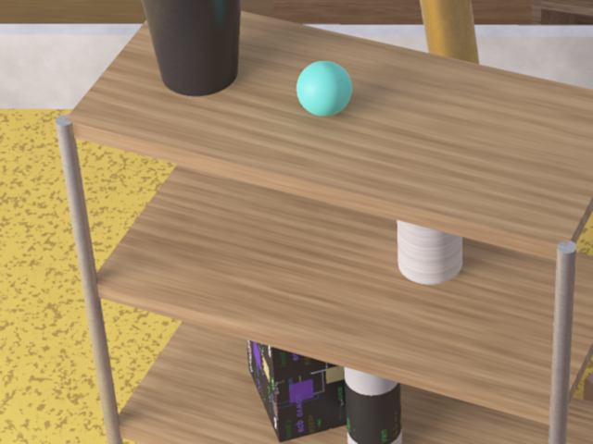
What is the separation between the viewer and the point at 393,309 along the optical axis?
1.60m

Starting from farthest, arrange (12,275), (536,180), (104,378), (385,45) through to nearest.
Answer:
(12,275)
(104,378)
(385,45)
(536,180)

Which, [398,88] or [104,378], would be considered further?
[104,378]

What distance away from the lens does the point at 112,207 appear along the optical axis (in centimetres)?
222.2

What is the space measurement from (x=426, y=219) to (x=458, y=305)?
173 millimetres

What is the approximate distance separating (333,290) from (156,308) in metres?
0.14

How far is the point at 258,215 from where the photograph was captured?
5.531 feet

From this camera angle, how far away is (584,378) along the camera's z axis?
2000 mm

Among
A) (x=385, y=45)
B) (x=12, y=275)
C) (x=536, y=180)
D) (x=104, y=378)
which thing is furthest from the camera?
(x=12, y=275)

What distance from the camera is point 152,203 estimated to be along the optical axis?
67.07 inches

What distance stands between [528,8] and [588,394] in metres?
1.77

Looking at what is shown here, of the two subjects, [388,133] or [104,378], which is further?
[104,378]

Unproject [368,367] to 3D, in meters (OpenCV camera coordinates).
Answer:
(0.054, 0.109, 1.563)

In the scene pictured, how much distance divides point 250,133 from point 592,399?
0.58 m

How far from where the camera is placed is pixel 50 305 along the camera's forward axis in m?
2.11

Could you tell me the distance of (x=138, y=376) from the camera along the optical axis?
203.3cm

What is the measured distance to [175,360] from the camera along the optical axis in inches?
70.71

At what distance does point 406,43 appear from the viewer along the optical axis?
225.8cm

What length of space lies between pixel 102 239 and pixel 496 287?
67.8 cm

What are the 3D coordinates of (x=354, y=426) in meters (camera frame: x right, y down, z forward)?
(0.047, 0.165, 1.683)

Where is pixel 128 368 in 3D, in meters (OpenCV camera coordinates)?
(-0.164, 0.143, 2.041)

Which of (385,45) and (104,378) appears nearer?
(385,45)

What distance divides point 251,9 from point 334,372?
242.4cm
